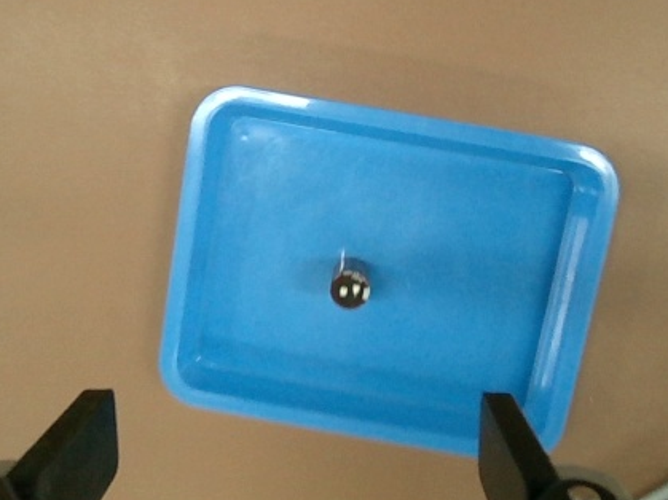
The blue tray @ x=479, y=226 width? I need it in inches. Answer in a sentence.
Width-wise, the blue tray @ x=479, y=226 comes in at 13.1 in.

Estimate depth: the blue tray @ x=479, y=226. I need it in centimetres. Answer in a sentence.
Relative to the camera, the blue tray @ x=479, y=226 sits at a depth of 50.9 cm.

